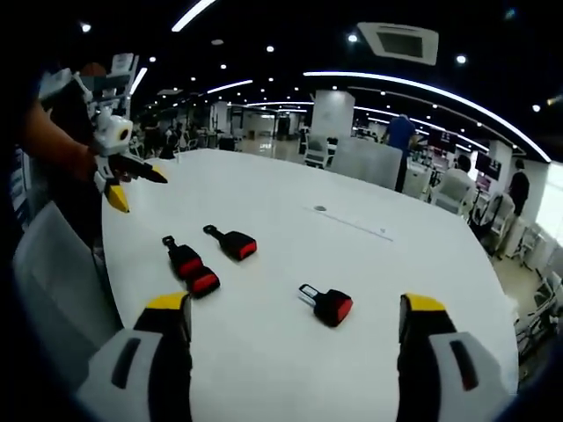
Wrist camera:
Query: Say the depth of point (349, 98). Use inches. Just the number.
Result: 179.2
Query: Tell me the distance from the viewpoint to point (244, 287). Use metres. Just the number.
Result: 0.290
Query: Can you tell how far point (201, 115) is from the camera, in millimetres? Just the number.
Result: 5322
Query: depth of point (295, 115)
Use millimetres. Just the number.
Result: 5578
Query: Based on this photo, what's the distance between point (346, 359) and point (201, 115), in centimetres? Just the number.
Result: 705.6
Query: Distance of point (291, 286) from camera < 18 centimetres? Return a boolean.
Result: false
